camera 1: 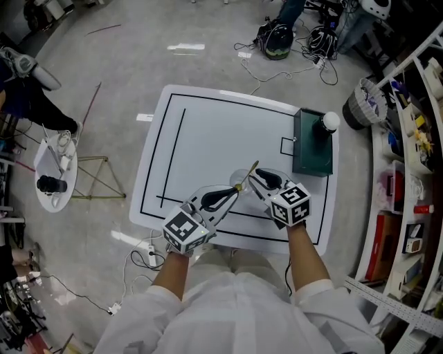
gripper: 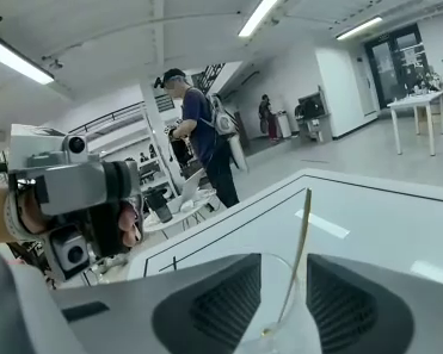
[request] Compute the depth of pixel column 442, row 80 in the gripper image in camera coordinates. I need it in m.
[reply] 1.14 metres
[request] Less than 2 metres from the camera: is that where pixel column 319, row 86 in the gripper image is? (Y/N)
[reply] N
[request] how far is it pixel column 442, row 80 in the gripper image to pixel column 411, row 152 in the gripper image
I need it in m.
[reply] 1.69 metres
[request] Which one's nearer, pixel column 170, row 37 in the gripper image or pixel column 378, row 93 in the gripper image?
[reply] pixel column 170, row 37 in the gripper image
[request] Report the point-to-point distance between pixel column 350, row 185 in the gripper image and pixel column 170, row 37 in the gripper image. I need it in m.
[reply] 3.05 metres
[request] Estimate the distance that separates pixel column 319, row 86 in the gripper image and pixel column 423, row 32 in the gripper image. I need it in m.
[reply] 2.70 metres
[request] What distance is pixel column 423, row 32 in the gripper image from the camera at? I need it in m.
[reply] 1.39 metres
